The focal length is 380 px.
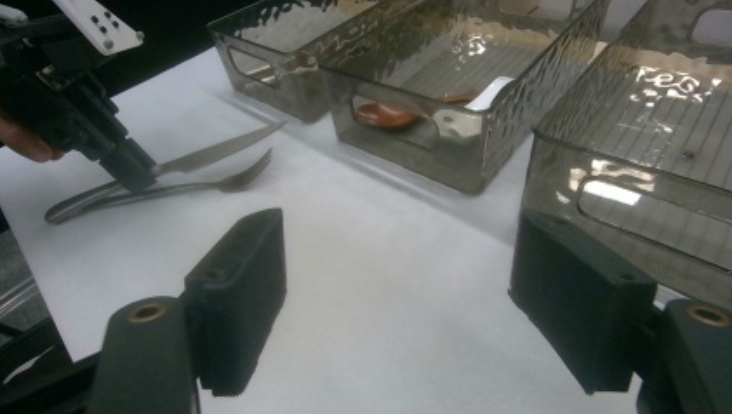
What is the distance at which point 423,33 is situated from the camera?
404 mm

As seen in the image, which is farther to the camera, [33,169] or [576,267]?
[33,169]

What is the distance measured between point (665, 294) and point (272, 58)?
350 mm

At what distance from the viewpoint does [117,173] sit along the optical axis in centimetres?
32.1

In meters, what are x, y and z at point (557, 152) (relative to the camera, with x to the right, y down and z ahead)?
(0.106, -0.030, 0.210)

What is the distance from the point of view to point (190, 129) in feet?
1.36

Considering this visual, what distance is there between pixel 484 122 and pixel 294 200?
0.529ft

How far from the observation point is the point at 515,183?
294mm

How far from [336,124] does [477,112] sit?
0.15m

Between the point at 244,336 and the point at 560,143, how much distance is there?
0.644 ft

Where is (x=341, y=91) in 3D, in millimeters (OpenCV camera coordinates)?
(-20, -95, 309)

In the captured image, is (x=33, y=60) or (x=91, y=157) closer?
(x=33, y=60)

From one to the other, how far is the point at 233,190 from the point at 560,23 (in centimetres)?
38.0

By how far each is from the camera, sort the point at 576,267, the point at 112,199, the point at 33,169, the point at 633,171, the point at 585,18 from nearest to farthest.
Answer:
the point at 576,267
the point at 633,171
the point at 585,18
the point at 112,199
the point at 33,169

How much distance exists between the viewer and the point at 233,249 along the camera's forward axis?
0.08 meters

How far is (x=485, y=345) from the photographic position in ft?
0.70

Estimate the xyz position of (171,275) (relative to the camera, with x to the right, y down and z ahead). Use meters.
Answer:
(-0.144, 0.051, 0.279)

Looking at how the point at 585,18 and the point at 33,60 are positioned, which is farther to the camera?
the point at 585,18

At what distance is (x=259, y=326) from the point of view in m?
0.08

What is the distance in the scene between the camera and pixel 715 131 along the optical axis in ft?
0.99

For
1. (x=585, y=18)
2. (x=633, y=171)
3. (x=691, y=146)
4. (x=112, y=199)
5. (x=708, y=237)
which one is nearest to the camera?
(x=633, y=171)

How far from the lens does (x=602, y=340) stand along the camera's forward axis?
7.0 cm

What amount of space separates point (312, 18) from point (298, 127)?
0.698 feet
